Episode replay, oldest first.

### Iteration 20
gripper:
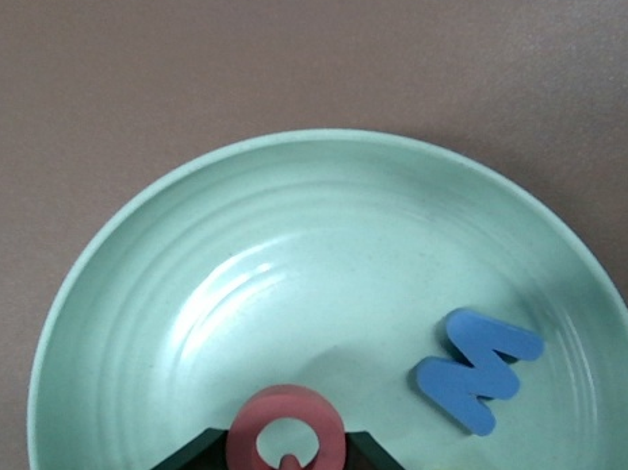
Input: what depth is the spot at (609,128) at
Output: 0.176 metres
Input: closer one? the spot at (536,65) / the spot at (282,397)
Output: the spot at (282,397)
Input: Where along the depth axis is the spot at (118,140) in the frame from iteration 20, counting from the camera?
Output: 0.195 metres
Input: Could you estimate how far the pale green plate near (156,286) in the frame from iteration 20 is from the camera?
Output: 0.185 metres

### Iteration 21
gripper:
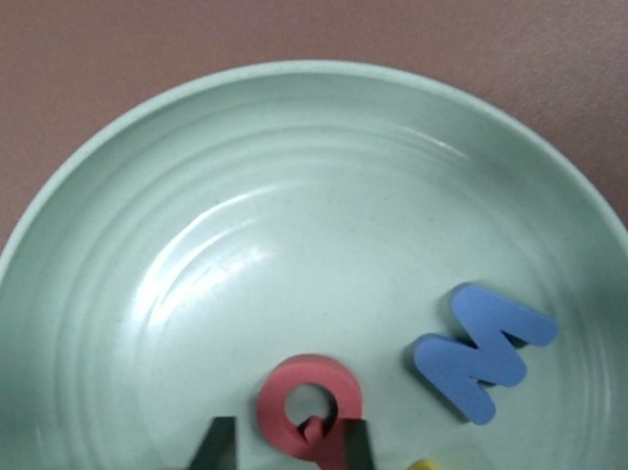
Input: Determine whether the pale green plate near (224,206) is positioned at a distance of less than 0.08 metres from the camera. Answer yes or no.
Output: no
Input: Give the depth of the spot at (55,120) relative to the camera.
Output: 0.176 metres

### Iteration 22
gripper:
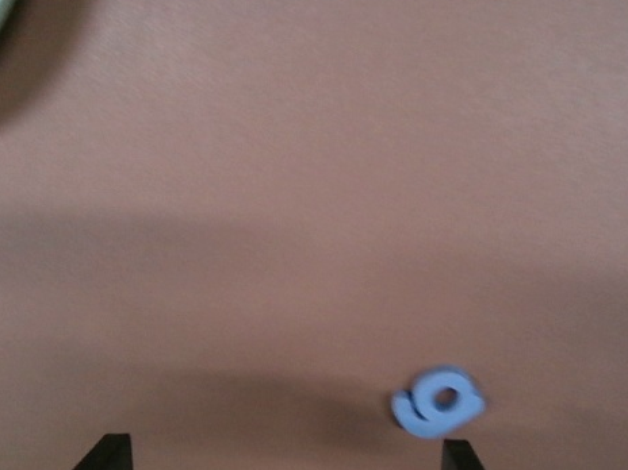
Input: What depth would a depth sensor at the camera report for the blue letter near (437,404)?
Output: 0.211 metres
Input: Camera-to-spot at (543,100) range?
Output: 0.195 metres
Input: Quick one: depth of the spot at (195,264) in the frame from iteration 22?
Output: 0.220 metres
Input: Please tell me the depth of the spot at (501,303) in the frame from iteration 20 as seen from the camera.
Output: 0.175 metres
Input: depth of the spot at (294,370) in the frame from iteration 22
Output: 0.220 metres
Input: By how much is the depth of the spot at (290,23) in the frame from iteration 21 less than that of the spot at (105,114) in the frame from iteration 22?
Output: 0.049 metres
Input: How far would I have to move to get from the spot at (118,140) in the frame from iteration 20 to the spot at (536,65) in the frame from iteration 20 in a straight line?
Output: 0.149 metres
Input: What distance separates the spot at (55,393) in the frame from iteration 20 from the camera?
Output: 0.174 metres
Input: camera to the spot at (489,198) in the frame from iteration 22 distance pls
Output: 0.201 metres
